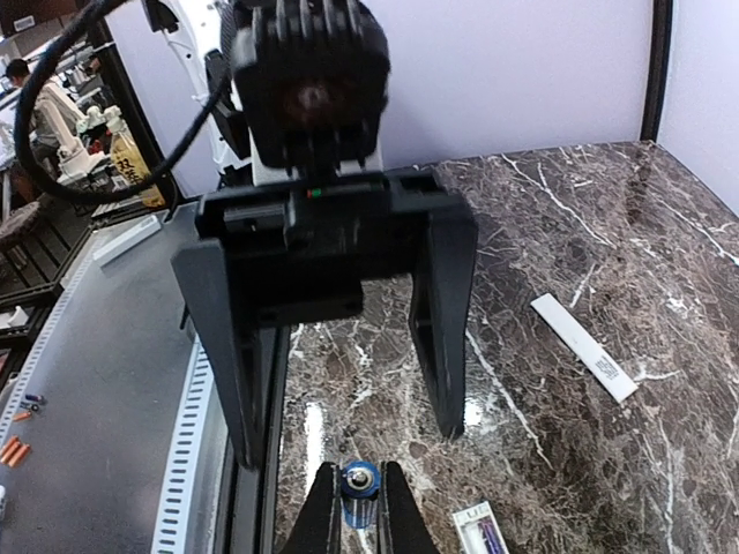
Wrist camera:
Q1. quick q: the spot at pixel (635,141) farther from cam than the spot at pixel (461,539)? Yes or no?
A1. yes

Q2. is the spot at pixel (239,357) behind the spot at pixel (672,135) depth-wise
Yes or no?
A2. no

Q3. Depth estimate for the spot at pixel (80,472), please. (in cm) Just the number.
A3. 34.7

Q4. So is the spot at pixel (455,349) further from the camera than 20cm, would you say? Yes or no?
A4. no

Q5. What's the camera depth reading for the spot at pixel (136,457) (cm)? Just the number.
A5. 35.7

